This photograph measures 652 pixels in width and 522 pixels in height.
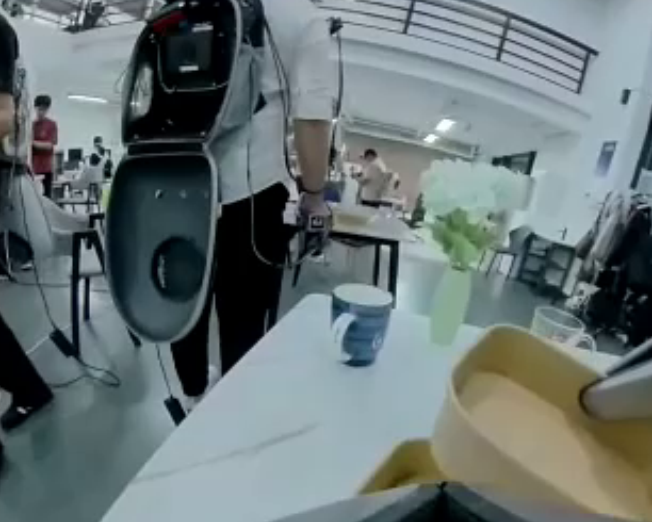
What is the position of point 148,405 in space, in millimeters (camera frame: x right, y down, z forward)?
(-788, 564, 1288)

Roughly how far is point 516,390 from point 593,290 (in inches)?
138.31

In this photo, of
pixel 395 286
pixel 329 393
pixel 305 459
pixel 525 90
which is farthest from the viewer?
pixel 525 90

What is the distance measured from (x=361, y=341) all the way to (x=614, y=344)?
326.2 centimetres

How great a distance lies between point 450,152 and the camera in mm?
4734

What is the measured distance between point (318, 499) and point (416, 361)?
25.7 cm

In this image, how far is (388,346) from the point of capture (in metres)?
0.46

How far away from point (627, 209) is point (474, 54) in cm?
258.9

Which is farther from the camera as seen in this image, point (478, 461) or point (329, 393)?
point (329, 393)

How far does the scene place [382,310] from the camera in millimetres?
379

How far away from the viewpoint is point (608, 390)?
0.13 metres

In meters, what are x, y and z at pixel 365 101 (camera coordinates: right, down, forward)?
(0.475, -2.373, 4.727)

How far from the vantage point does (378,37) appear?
3.62m

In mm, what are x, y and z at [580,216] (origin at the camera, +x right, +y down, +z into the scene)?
(2997, -703, 3142)

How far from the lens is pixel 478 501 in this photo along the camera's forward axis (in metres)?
0.07

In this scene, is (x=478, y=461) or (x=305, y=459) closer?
(x=478, y=461)

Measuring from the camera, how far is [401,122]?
476.1 centimetres

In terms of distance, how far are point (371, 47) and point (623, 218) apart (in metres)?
3.43

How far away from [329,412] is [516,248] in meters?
4.50

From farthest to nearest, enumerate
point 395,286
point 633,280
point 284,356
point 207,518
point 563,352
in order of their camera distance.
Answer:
point 633,280 → point 395,286 → point 284,356 → point 207,518 → point 563,352

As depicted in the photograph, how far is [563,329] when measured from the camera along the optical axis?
352 mm

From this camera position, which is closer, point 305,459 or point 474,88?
point 305,459

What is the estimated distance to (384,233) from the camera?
1.52 meters
